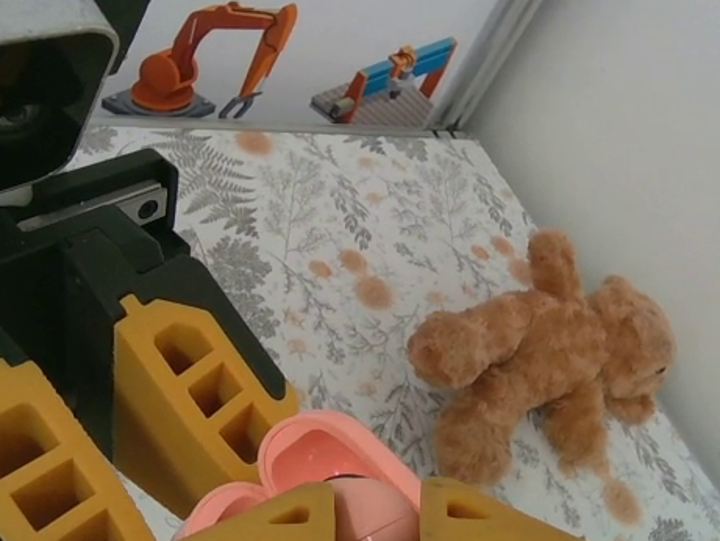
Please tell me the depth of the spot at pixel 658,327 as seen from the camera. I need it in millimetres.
560 mm.
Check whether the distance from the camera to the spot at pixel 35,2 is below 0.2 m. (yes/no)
Yes.
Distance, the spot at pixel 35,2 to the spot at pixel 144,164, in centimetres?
7.6 cm.
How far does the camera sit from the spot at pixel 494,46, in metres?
0.804 m.
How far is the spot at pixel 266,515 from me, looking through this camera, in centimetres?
7.9 cm.
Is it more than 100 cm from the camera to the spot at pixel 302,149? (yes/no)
No.
